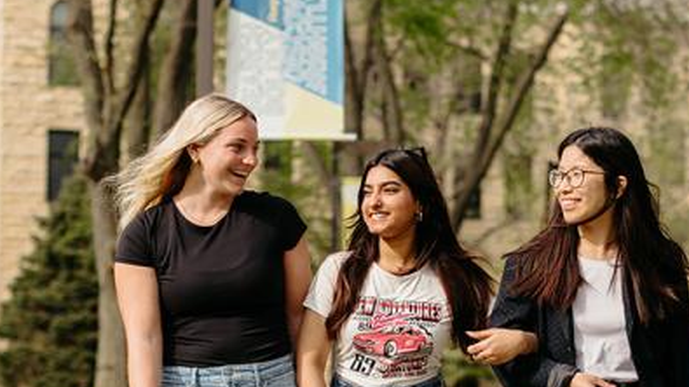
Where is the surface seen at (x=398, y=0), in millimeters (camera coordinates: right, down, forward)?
(917, -3268, 34760)

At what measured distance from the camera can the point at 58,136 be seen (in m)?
56.0

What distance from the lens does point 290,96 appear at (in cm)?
1786

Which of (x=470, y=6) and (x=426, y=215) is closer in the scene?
(x=426, y=215)

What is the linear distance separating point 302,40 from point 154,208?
11569 mm

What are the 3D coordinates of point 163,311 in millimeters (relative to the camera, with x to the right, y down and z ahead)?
(-563, 365, 6361)

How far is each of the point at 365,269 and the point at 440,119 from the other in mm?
36519

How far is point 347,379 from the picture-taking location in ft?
21.1

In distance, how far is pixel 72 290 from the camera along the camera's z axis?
47.2 m

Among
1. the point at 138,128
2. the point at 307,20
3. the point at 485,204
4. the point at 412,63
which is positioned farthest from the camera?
the point at 485,204

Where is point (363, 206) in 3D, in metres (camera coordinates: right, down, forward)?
(0.06, 0.04, 6.52)

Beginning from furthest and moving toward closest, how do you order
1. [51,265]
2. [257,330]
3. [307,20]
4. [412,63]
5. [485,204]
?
[485,204], [51,265], [412,63], [307,20], [257,330]

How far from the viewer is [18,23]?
54775 millimetres

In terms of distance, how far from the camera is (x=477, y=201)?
59.3m

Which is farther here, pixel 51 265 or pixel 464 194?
pixel 51 265

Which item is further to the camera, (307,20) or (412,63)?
(412,63)

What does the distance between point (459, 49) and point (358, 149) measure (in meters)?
14.8

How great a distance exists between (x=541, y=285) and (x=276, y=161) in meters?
49.7

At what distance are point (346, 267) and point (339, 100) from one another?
11.6 meters

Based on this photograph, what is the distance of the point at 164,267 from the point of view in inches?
250

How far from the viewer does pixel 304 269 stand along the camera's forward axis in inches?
256

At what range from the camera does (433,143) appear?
1883 inches

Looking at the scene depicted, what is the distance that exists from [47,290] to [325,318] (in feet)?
136
